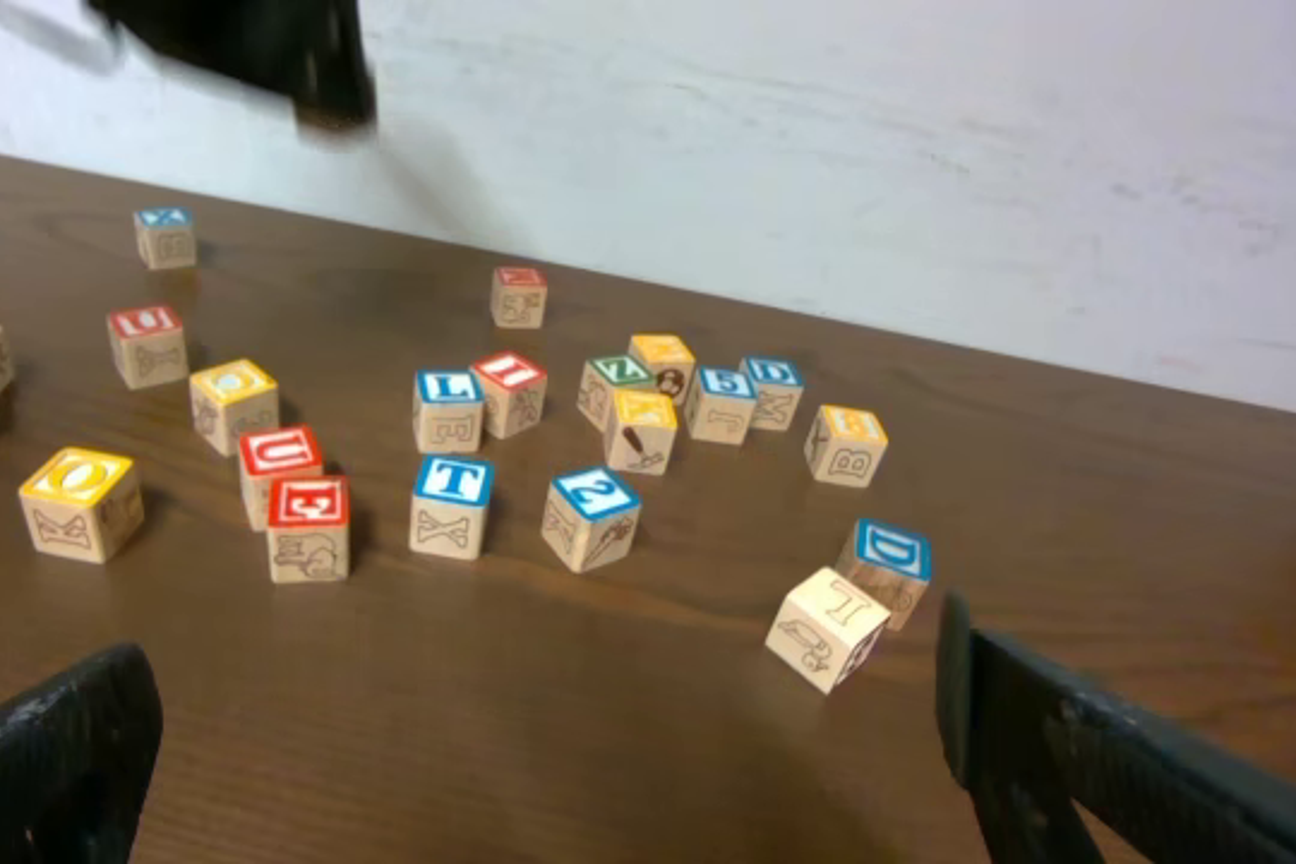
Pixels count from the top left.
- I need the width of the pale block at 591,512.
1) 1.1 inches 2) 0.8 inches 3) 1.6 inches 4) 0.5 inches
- 3) 1.6 inches
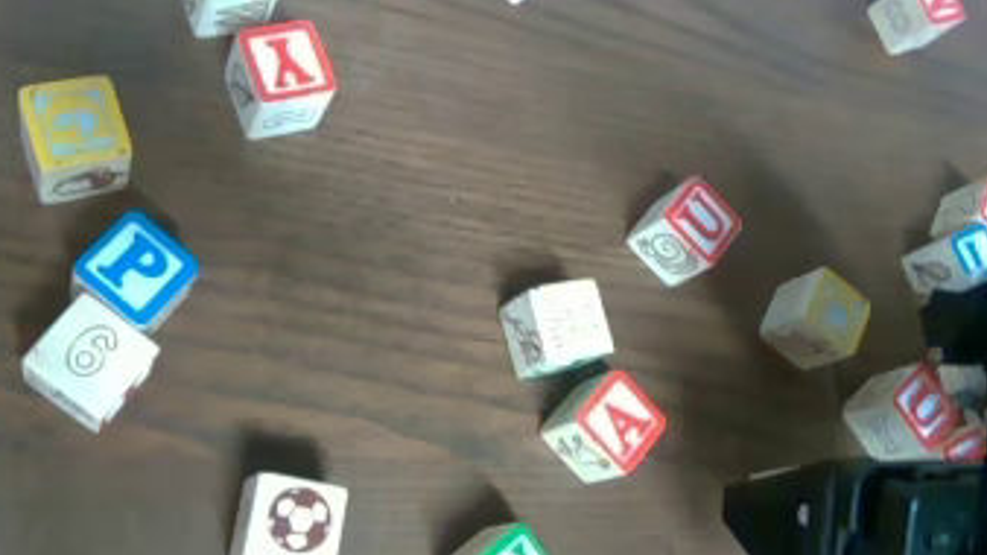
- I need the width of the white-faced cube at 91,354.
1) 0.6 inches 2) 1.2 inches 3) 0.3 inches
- 2) 1.2 inches
